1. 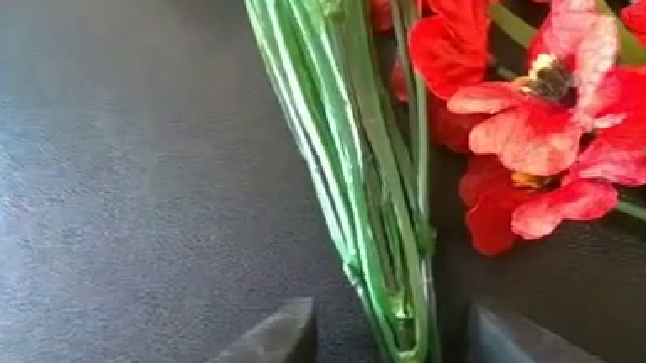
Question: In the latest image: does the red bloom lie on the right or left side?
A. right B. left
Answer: A

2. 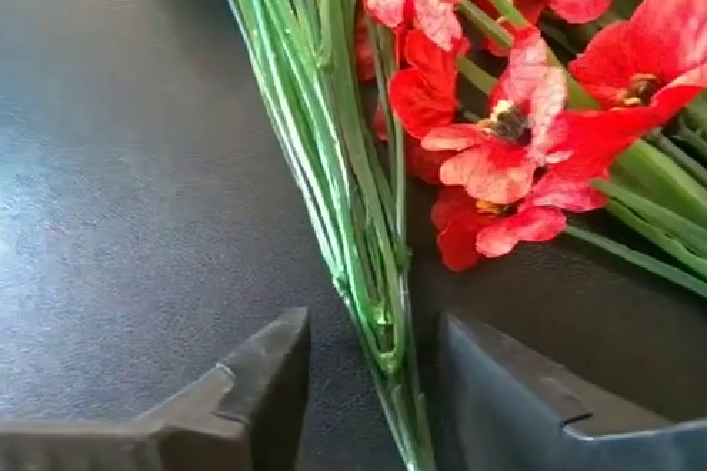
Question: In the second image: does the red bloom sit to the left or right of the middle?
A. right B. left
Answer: A

